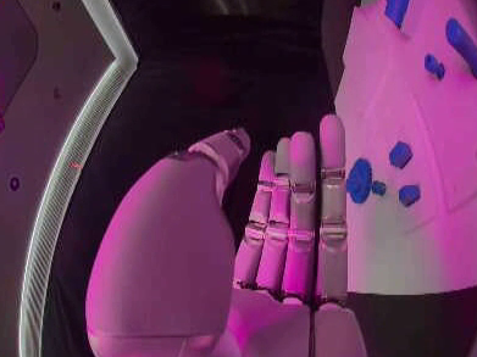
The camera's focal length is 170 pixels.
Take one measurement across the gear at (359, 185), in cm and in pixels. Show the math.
True size: about 5.4 cm
Edges: (357, 160), (361, 202)
Size in pixels = sqrt((361 - 357)^2 + (202 - 160)^2) = 42 px
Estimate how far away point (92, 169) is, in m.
1.15
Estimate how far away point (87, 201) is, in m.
1.05
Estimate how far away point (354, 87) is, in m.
0.24
